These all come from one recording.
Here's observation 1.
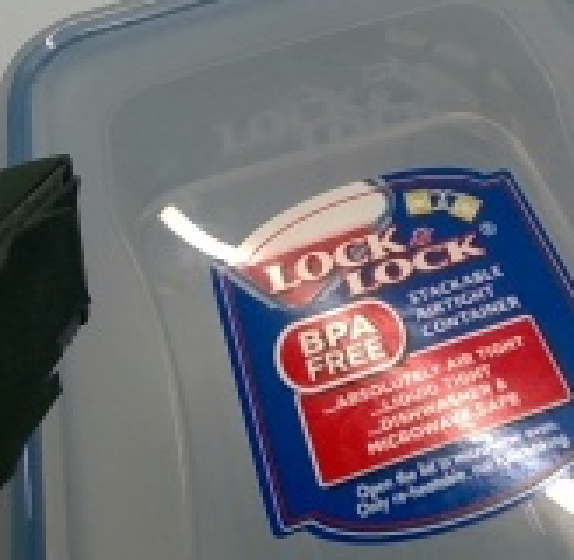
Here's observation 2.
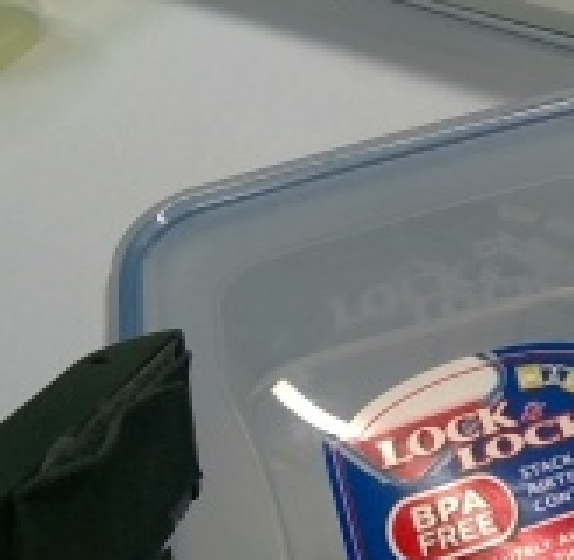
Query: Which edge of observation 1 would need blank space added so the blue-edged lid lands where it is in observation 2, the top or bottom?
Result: top
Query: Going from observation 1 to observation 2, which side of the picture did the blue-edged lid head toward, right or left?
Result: right
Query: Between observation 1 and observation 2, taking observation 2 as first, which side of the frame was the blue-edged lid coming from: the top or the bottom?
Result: the bottom
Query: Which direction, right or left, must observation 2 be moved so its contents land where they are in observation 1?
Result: left
